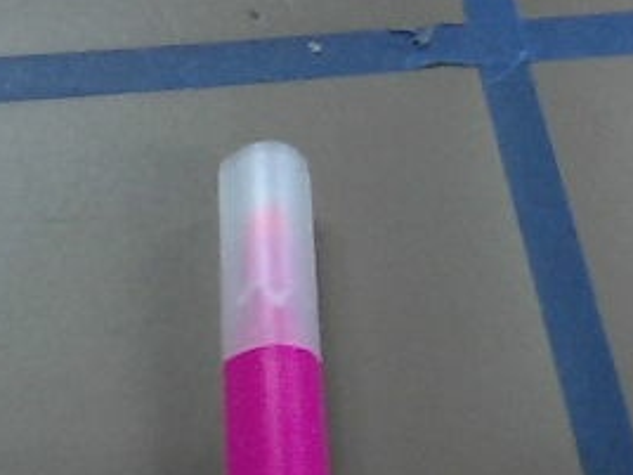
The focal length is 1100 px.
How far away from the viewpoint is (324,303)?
188mm

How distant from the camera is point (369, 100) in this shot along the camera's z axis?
0.207 meters

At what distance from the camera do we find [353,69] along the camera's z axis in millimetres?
209

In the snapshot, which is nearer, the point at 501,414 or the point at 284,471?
the point at 284,471

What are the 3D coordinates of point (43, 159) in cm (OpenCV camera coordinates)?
(-4.9, -1.4, 19.4)

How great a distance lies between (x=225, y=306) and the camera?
17.7 centimetres

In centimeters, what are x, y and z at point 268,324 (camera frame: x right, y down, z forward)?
(-0.7, 1.3, 16.8)

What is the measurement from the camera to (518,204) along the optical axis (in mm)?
200

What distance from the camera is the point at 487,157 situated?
20.4 cm

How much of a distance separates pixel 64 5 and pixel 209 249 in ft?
0.193

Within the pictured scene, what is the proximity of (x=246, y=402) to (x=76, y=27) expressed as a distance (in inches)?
3.39

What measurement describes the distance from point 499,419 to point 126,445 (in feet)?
0.198

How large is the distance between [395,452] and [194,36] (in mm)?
87

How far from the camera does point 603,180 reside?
0.670 ft

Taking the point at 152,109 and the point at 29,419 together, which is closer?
the point at 29,419

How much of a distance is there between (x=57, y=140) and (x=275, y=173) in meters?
0.041

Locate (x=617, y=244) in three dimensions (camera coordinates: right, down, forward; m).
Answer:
(0.052, 0.001, 0.199)

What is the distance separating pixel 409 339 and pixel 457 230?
23mm

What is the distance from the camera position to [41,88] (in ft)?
0.657

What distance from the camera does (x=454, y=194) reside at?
0.200 meters
